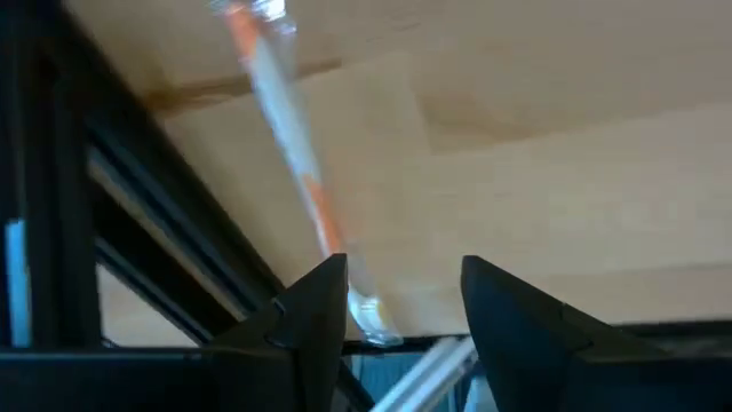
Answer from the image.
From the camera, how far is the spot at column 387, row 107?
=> 14.8 centimetres
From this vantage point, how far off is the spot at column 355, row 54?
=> 13.4 centimetres
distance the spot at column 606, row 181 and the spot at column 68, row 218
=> 20.8 centimetres
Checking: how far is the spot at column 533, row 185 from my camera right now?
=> 17.1 centimetres
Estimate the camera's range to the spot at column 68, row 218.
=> 11.6 centimetres
